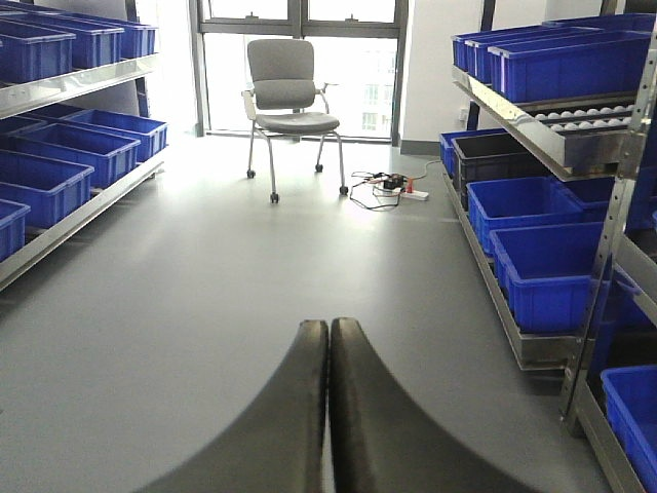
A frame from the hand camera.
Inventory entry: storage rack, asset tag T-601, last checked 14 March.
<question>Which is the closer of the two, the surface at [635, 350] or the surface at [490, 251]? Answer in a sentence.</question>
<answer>Of the surface at [635, 350] and the surface at [490, 251], nearest the camera position is the surface at [635, 350].</answer>
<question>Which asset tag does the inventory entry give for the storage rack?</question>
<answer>The storage rack's asset tag is T-601.</answer>
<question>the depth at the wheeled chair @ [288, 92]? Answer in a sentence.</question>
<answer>In this image, the depth of the wheeled chair @ [288, 92] is roughly 10.7 ft.</answer>
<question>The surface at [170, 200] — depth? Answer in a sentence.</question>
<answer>The distance between the lens and the surface at [170, 200] is 9.7 ft.</answer>
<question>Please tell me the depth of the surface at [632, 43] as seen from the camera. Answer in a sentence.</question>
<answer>The distance between the camera and the surface at [632, 43] comes out to 5.1 ft.</answer>
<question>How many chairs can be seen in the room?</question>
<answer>One</answer>
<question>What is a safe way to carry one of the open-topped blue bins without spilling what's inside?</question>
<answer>Level, gripped on both sides</answer>
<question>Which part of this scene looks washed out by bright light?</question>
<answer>The window at the back</answer>
